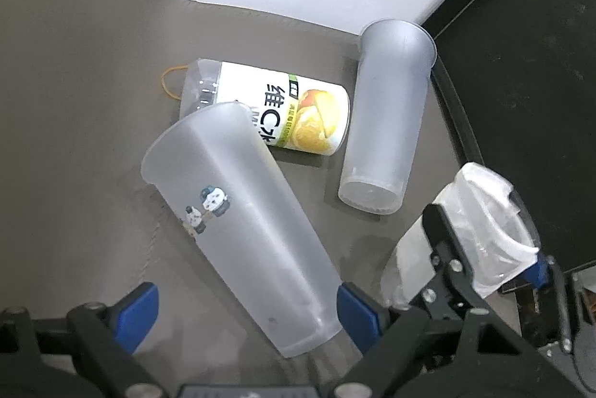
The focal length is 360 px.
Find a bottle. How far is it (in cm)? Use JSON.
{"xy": [300, 113], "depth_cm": 26.4}
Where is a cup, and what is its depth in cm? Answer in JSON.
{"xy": [209, 165], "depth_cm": 20.6}
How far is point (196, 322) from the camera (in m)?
0.226
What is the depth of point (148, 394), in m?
0.060
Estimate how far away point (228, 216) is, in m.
0.204
